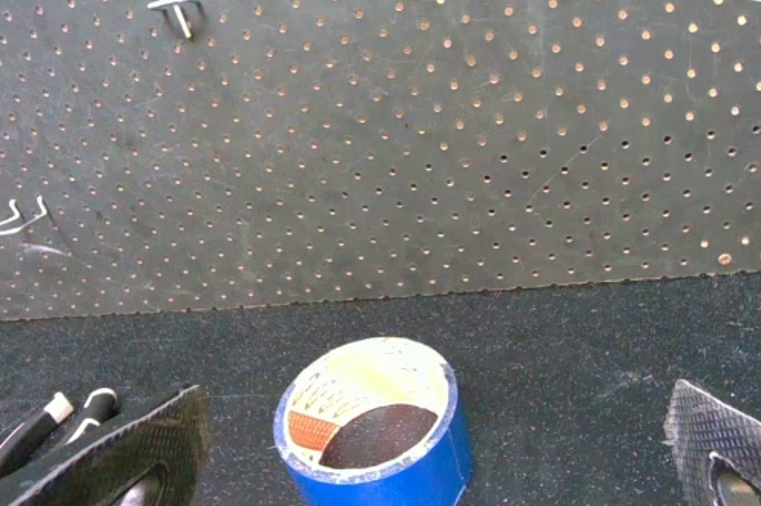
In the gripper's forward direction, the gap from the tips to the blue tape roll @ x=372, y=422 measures 131 mm.
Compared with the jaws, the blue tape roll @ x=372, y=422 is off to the left.
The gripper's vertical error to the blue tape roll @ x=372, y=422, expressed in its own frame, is 159 mm down.
